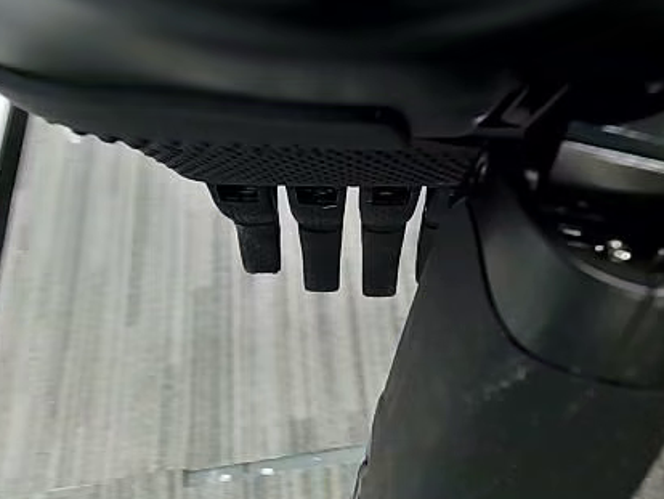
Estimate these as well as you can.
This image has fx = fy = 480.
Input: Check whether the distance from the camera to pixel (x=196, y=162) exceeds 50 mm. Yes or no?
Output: yes
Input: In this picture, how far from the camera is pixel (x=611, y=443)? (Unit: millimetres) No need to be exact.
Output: roughly 56 mm
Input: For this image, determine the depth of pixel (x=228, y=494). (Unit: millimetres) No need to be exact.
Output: roughly 568 mm
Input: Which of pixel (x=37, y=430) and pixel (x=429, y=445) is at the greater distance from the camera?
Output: pixel (x=37, y=430)
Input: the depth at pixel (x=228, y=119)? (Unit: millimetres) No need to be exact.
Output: roughly 62 mm
